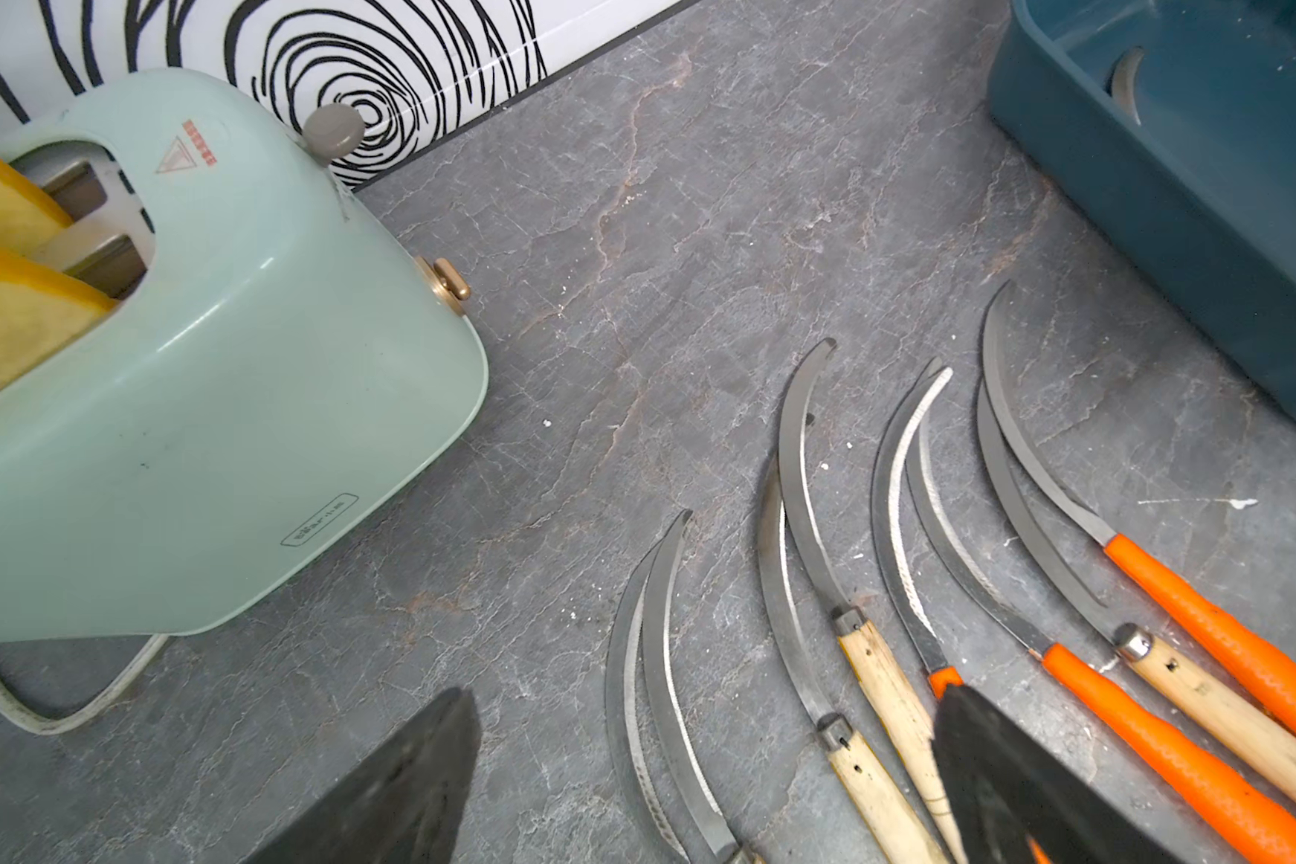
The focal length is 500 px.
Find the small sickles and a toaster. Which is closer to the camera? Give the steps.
Small sickles: at (798, 474), depth ≈ 30.1 cm
Toaster: at (226, 434), depth ≈ 19.5 cm
Comparison: 19.5 < 30.1
Answer: toaster
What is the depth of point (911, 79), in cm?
39.1
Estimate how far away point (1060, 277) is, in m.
0.337
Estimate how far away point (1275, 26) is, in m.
0.371
